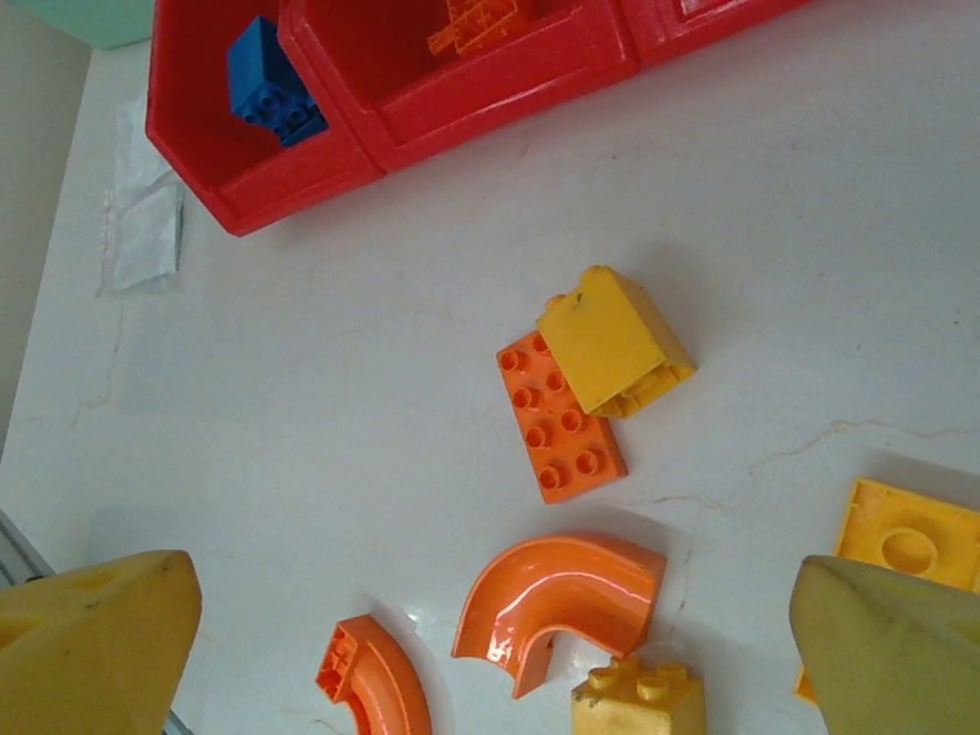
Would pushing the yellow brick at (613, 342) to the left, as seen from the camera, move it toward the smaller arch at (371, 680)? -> yes
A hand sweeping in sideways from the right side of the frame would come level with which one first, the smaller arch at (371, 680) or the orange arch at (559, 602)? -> the orange arch
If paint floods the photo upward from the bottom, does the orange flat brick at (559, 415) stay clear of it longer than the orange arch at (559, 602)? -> yes
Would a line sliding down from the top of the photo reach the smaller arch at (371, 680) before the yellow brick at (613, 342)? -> no
